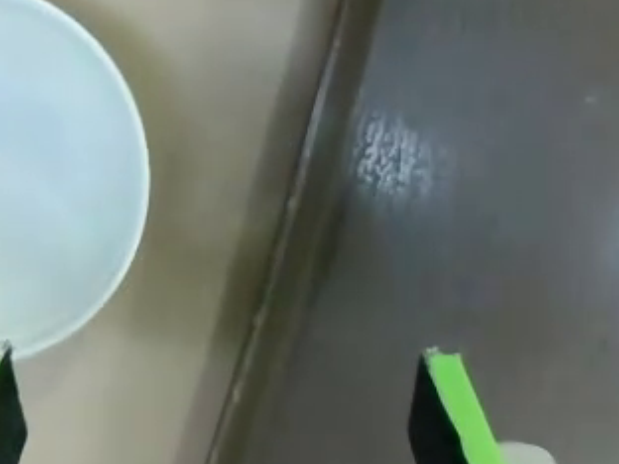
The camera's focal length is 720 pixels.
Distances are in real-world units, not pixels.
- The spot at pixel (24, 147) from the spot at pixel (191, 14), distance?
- 73 millimetres
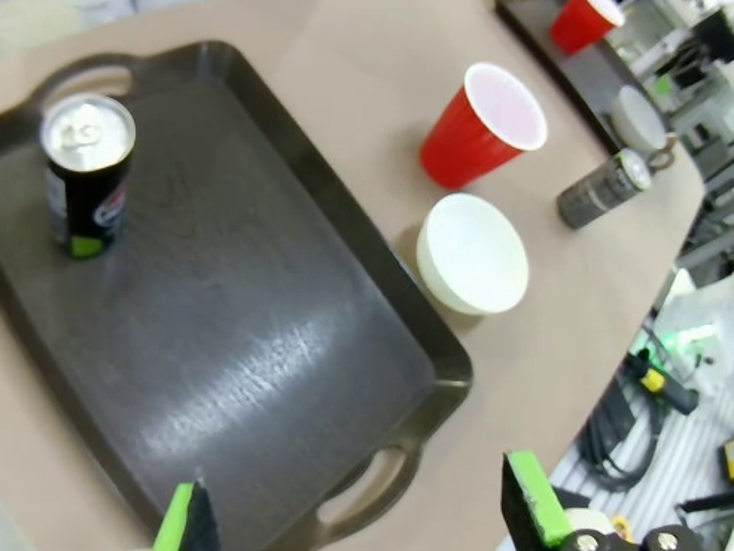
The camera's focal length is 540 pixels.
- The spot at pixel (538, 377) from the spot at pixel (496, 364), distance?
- 55 millimetres
